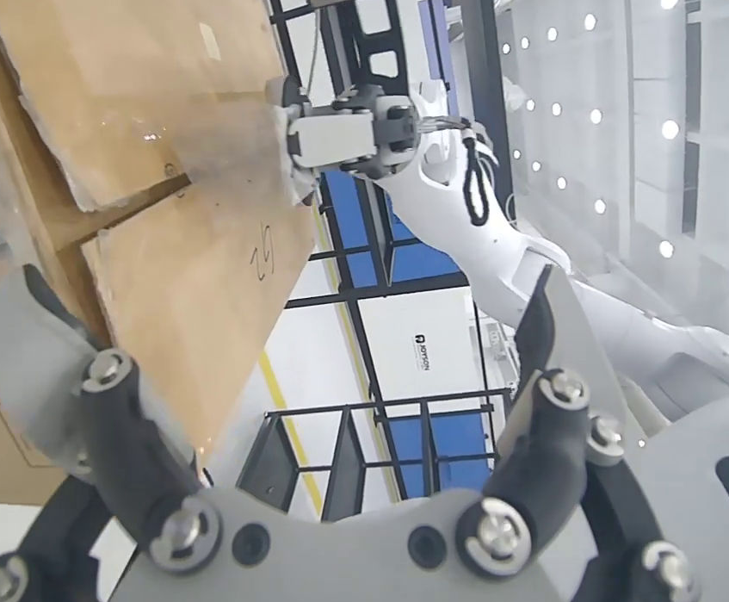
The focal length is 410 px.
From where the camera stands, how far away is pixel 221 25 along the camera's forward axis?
0.792 feet

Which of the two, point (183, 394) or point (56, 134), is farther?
point (183, 394)

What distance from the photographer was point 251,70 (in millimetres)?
288

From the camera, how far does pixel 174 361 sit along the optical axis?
0.563ft

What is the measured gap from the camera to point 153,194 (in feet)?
0.56

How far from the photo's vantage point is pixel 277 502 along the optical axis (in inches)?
70.63

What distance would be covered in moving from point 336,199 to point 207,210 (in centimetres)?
315.9

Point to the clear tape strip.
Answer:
[228, 140]

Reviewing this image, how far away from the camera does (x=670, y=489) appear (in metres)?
0.40

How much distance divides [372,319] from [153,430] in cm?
348.2

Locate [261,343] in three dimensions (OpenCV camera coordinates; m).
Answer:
(-0.067, 0.027, 0.269)

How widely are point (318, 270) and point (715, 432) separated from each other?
271.2cm

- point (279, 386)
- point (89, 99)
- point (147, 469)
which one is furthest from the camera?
point (279, 386)

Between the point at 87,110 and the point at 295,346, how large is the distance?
7.540ft

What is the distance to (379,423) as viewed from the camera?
12.743ft

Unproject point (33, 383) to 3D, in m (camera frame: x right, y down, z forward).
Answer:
(-0.060, 0.015, 0.072)

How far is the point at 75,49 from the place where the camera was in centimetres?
12.2

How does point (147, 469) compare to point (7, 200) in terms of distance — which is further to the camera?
point (7, 200)
